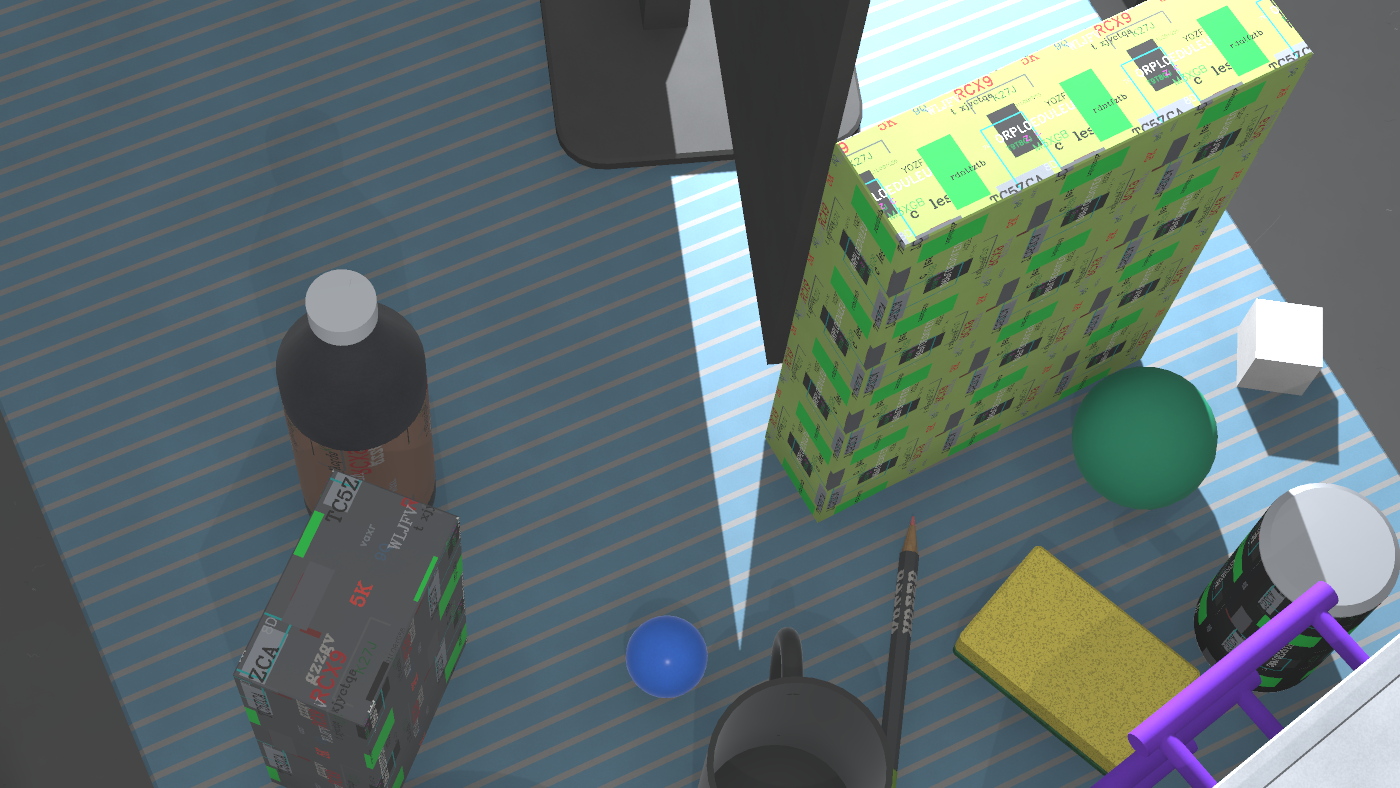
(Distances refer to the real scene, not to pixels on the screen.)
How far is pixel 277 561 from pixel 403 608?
20.0cm

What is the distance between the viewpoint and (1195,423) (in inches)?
44.66

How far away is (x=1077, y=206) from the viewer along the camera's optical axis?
0.97 meters

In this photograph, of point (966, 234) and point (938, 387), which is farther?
point (938, 387)

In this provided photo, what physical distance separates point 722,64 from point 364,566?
348 millimetres

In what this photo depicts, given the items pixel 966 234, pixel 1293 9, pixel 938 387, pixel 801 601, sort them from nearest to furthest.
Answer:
1. pixel 966 234
2. pixel 938 387
3. pixel 801 601
4. pixel 1293 9

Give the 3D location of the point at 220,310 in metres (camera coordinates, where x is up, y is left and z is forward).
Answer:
(0.044, 0.250, 1.198)

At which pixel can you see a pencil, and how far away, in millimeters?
(900, 645), 1137 millimeters

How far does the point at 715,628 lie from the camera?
1.14 m

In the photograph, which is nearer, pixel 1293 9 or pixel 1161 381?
pixel 1161 381

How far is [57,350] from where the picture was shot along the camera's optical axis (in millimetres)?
1182

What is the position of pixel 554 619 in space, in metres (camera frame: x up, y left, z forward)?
(-0.112, 0.072, 1.140)

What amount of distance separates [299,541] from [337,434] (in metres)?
0.07

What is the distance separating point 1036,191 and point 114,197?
0.54m

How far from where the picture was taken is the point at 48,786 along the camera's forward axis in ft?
6.06

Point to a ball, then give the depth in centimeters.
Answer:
(1144,438), 112.8 centimeters

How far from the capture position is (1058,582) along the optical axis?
1.14 m

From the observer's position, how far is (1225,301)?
4.077 feet

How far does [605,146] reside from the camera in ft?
4.08
